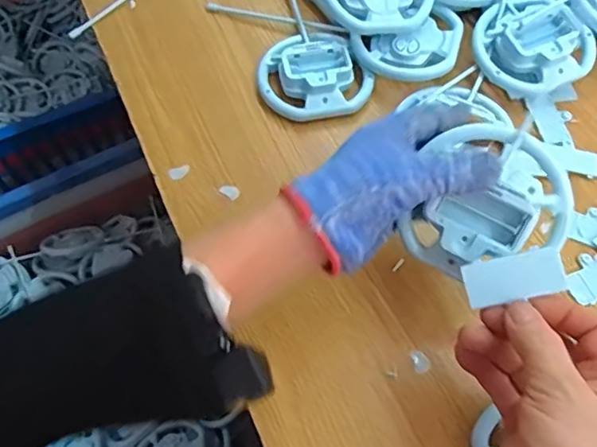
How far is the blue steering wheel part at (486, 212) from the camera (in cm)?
34.3
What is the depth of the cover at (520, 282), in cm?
30.9
